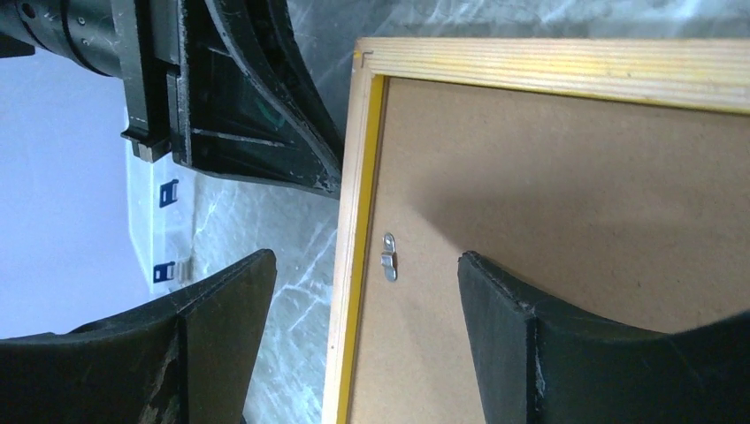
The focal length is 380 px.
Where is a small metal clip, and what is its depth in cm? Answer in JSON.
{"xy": [389, 242], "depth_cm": 18.7}
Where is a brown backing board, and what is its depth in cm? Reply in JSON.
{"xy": [586, 189], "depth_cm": 11.9}
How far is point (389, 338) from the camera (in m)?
0.197
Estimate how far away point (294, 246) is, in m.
0.280
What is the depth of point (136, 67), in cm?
15.7
